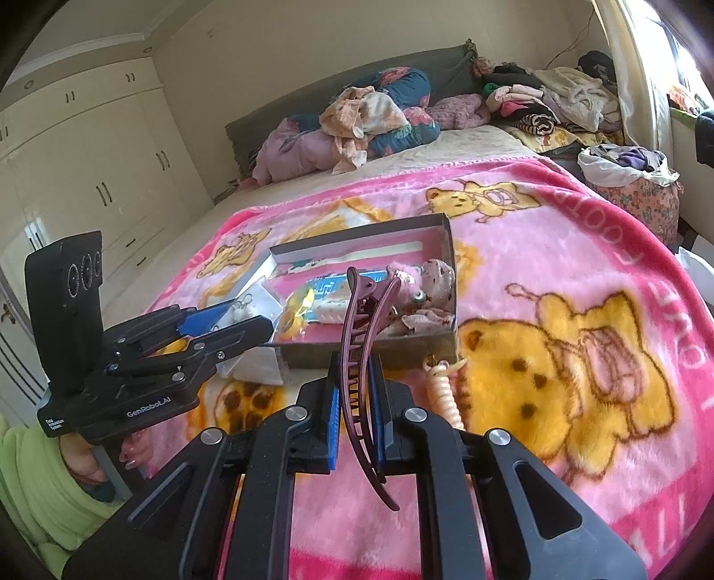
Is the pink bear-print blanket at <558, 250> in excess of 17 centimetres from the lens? Yes.
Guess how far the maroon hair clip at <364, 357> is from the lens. Somewhere near 9.9 centimetres.
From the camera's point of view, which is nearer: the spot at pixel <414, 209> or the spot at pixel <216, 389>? That's the spot at pixel <216, 389>.
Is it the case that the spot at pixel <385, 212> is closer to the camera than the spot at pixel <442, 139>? Yes.
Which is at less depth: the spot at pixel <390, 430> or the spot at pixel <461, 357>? The spot at pixel <390, 430> is nearer the lens.
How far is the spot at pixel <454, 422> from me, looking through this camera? 15.6 centimetres from the camera.
